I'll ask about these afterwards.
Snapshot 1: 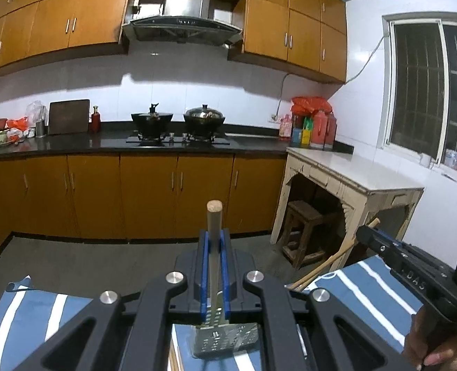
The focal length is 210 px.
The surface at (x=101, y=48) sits 115 cm from the camera.
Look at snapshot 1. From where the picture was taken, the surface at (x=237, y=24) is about 140 cm away.
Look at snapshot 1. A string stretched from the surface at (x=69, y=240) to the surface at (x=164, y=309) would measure 181 cm.
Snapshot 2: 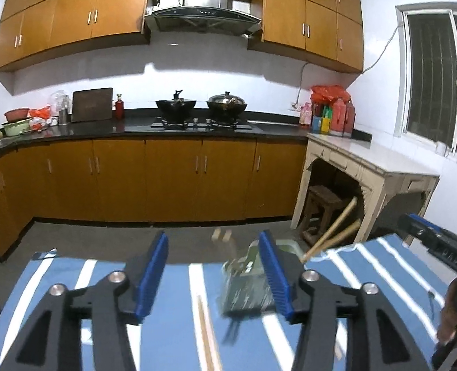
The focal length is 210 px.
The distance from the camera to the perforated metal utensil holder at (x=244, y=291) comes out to 32 cm.
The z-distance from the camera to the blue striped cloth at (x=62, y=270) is 36 cm.
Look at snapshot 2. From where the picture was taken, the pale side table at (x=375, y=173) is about 86 cm away.
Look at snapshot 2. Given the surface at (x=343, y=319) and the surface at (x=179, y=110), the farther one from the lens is the surface at (x=179, y=110).
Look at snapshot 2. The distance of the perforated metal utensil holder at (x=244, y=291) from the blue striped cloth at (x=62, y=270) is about 42 cm.
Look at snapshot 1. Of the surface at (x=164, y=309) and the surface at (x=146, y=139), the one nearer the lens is the surface at (x=164, y=309).
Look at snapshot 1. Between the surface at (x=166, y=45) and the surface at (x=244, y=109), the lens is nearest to the surface at (x=166, y=45).
